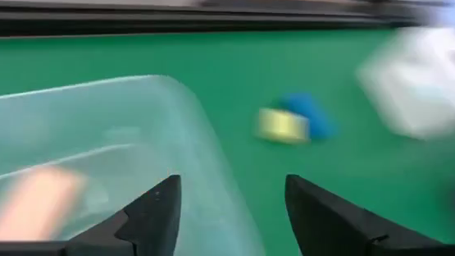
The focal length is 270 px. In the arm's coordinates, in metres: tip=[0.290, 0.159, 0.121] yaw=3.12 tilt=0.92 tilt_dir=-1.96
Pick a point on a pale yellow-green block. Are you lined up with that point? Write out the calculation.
Pale yellow-green block: pixel (284, 126)
Going straight down, the gripper lands at: (156, 236)
Offset right in the image ≈ 0.122 m
Offset up in the image ≈ 0.118 m
Image right, in the arm's axes = (cos(yaw), sin(yaw)) = (cos(3.12), sin(3.12)) = (-1.000, 0.022)
Image up, in the arm's axes = (-sin(yaw), cos(yaw)) = (-0.022, -1.000)
Move = offset right · image right + offset up · image up = 0.122 · (-1.000, 0.022) + 0.118 · (-0.022, -1.000) = (-0.125, -0.115) m
New position = tip + move = (0.290, 0.159) + (-0.125, -0.115) = (0.165, 0.044) m
Length of the move = √((-0.125)² + (-0.115)²) = 0.170 m
Lined up (within 0.02 m)? 0.170 ≥ 0.02, so no
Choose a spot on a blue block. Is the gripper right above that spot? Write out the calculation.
Blue block: pixel (300, 103)
Going straight down, the gripper lands at: (156, 236)
Offset right in the image ≈ 0.151 m
Offset up in the image ≈ 0.155 m
Image right, in the arm's axes = (cos(yaw), sin(yaw)) = (cos(3.12), sin(3.12)) = (-1.000, 0.022)
Image up, in the arm's axes = (-sin(yaw), cos(yaw)) = (-0.022, -1.000)
Move = offset right · image right + offset up · image up = 0.151 · (-1.000, 0.022) + 0.155 · (-0.022, -1.000) = (-0.154, -0.152) m
New position = tip + move = (0.290, 0.159) + (-0.154, -0.152) = (0.136, 0.007) m
Length of the move = √((-0.154)² + (-0.152)²) = 0.216 m
Lined up (within 0.02 m)? 0.216 ≥ 0.02, so no
